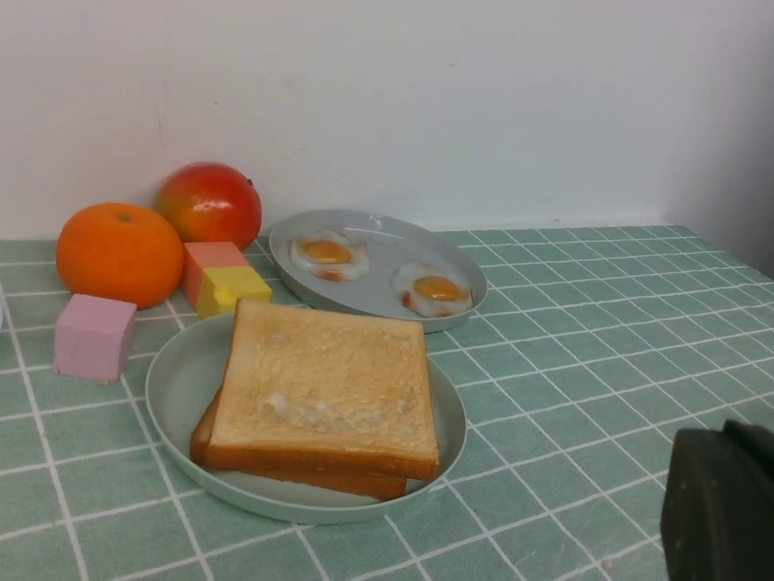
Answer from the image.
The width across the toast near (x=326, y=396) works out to 11.7cm.
